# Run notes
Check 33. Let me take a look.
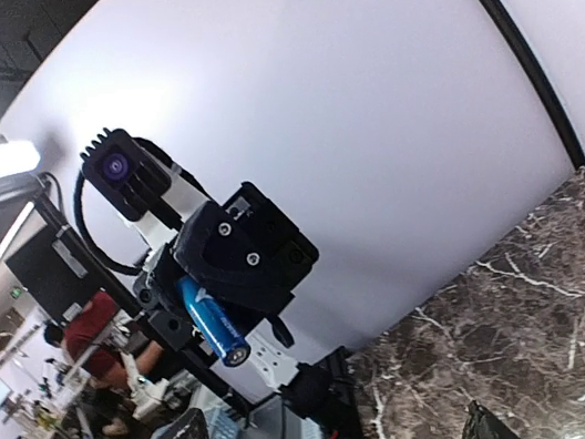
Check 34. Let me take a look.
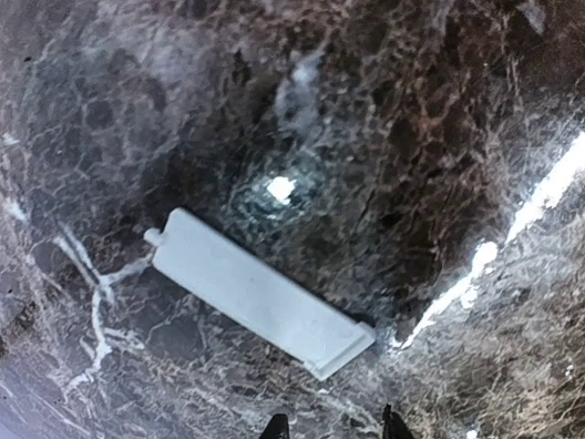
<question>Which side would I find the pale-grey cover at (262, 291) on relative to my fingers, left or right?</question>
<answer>left</answer>
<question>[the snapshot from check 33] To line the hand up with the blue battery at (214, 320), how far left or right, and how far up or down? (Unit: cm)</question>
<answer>left 4.1cm; up 0.9cm</answer>
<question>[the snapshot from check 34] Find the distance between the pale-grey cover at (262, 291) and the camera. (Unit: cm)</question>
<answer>9.8cm</answer>
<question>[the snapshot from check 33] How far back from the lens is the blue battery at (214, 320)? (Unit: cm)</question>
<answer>12.2cm</answer>
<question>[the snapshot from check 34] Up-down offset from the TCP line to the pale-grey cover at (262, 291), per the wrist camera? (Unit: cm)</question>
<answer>up 3.2cm</answer>
